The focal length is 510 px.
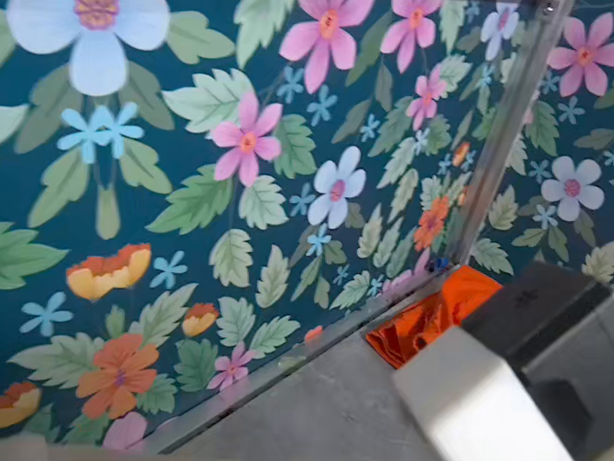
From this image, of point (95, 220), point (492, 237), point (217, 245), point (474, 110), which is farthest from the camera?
point (492, 237)

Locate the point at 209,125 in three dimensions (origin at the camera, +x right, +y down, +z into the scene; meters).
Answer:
(-0.070, -0.071, 0.401)

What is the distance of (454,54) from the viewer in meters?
0.595

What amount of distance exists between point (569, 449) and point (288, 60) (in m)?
0.380

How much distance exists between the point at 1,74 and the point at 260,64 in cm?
17.4

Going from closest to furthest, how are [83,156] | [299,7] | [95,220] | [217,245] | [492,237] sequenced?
[83,156]
[95,220]
[299,7]
[217,245]
[492,237]

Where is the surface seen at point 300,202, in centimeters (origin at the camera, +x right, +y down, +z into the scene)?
(-0.5, -2.3, 51.9)

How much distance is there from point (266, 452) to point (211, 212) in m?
0.220

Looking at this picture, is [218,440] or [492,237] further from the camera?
[492,237]

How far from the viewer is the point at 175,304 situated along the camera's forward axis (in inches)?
17.89

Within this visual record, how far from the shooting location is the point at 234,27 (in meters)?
0.378

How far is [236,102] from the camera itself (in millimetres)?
409

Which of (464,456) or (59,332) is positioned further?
(59,332)

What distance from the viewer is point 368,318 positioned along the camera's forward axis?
2.267 feet

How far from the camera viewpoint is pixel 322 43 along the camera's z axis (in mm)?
445

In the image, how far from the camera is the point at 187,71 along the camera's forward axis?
0.367m

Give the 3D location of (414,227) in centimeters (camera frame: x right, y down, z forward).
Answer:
(15.5, -0.2, 72.6)

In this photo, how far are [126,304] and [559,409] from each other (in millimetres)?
379

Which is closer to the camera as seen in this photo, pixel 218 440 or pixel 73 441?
pixel 73 441

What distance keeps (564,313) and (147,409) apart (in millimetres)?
463

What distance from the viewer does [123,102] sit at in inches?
13.57

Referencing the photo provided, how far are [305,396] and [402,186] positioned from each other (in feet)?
0.900

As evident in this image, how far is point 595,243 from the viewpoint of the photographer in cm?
71.9
